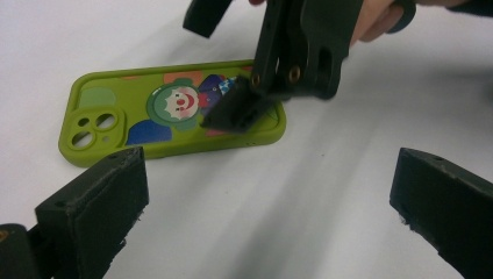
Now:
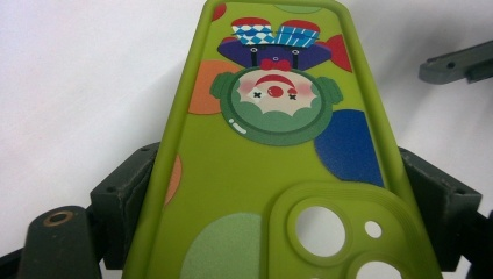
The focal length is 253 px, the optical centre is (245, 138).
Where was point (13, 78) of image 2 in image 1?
[19, 91]
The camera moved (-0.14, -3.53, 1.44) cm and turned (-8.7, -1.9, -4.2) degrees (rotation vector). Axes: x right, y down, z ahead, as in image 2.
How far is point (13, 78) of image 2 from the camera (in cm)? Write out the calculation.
In image 1: (19, 91)
Lens distortion: small
Without the rotation = (19, 91) rotated by (8.7, 1.9, 4.2) degrees = (29, 35)
Parallax in y = 35 − 78 = -43 px
Pixels from centre = 35 − 138 = -103 px
Depth = (focal length × move down − pixels from centre × move ahead) ÷ parallax = (253 × (-3.53) − (-103) × 1.44) ÷ (-43) = (-893.09 − (-148.32)) ÷ (-43) = -744.77 ÷ (-43) = 17.3 cm
